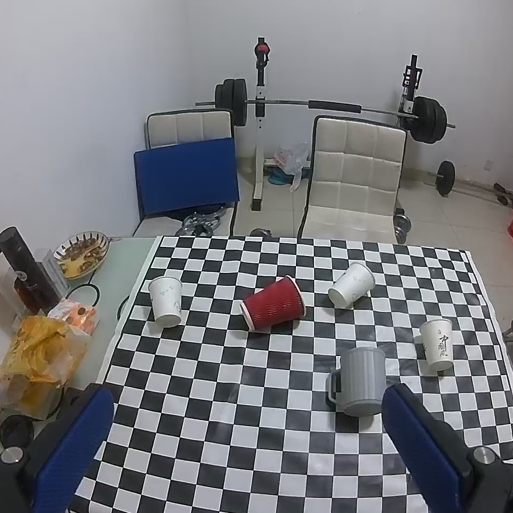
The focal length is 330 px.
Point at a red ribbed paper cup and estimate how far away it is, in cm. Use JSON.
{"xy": [276, 304], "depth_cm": 61.4}
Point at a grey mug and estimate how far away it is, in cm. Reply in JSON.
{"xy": [356, 386], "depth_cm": 49.7}
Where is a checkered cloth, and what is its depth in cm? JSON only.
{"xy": [226, 446], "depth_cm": 50.1}
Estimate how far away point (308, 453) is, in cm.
48.6
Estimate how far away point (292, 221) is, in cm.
204.3
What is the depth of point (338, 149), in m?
1.240
